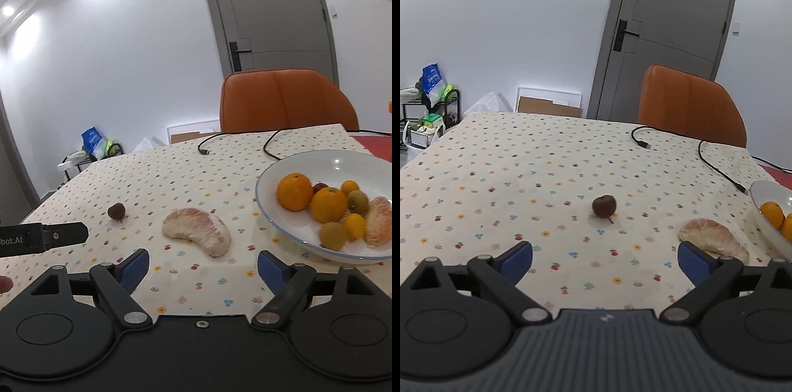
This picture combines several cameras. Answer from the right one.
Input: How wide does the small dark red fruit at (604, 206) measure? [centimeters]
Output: Close to 2.5 centimetres.
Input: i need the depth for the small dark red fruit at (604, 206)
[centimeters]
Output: It's 24.4 centimetres away.
